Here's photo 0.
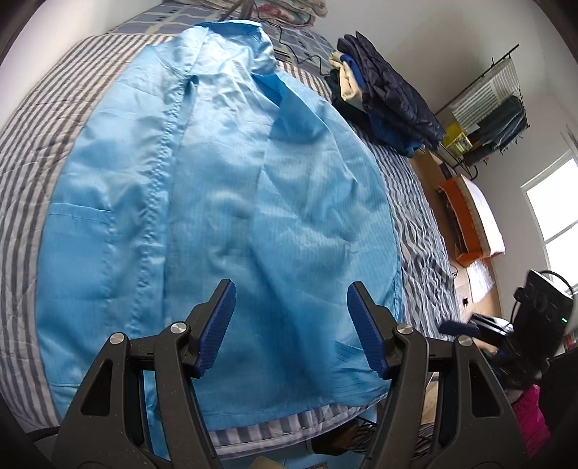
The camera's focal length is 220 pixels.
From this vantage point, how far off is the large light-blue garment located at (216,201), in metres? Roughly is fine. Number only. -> 0.22
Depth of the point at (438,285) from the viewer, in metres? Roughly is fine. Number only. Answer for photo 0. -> 0.38
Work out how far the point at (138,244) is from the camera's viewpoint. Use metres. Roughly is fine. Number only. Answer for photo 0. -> 0.16
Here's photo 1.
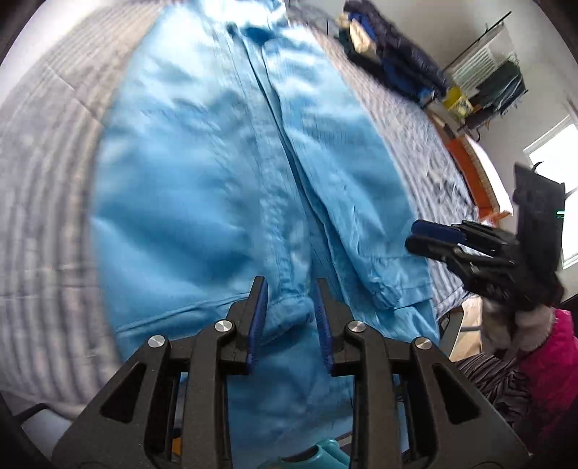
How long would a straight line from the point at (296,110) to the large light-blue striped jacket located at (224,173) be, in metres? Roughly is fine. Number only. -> 0.12
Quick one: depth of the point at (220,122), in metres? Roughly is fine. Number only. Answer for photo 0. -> 0.26
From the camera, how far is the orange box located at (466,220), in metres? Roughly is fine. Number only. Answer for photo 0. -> 1.30
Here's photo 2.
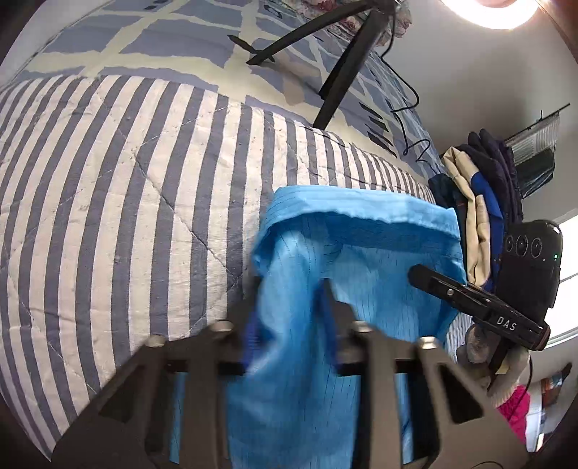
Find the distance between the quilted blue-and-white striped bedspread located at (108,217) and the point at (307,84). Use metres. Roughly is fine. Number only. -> 0.27
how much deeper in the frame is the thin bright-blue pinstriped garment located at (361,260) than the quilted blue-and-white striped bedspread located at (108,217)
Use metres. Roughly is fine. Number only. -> 0.06
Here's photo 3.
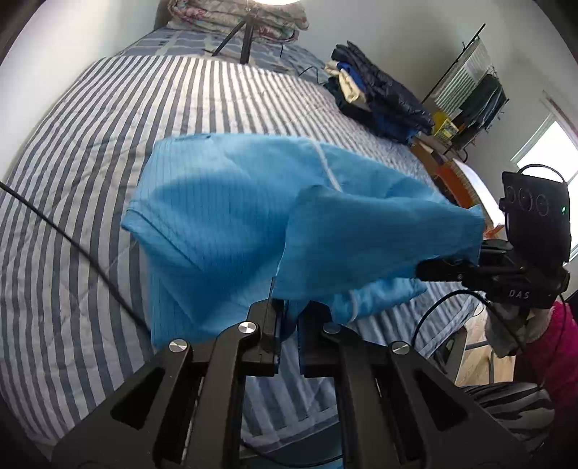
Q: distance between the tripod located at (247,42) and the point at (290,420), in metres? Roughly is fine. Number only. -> 0.78
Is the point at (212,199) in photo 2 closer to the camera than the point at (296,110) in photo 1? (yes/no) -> Yes
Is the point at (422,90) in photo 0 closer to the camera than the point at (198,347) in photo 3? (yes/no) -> No
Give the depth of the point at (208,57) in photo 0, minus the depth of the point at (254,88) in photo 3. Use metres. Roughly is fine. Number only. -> -0.12
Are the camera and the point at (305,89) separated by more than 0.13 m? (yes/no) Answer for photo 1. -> Yes
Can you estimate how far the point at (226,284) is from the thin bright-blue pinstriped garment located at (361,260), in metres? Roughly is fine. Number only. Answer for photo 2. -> 0.09
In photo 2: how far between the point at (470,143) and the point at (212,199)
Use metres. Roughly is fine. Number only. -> 0.44
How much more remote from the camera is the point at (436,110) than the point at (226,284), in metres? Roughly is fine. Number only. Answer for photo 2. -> 1.17
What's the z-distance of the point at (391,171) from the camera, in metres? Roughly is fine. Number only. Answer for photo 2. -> 0.27
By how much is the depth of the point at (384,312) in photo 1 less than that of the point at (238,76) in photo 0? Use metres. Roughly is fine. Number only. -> 0.16
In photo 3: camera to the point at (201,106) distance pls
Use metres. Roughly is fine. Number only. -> 0.32
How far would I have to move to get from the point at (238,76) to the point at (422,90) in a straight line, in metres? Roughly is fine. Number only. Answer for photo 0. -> 2.09
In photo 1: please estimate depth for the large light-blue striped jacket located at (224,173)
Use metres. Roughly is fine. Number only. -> 0.16
